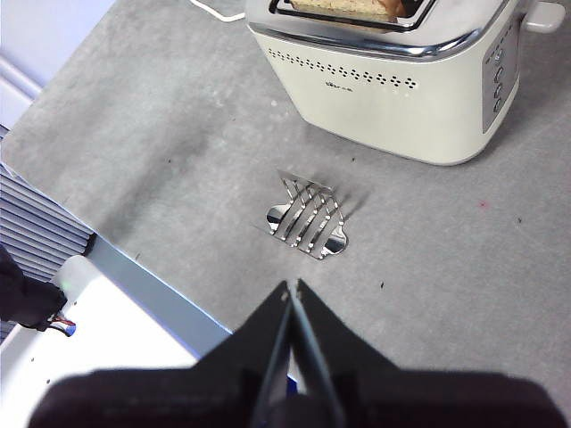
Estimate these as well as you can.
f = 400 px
**How far is the button at <500, 53> from the end of the gripper fingers?
A) 13 in
B) 28 in
C) 19 in
D) 41 in**
A

**How far is the toaster at <419, 85> from the end of the gripper fingers?
A) 6 in
B) 11 in**
B

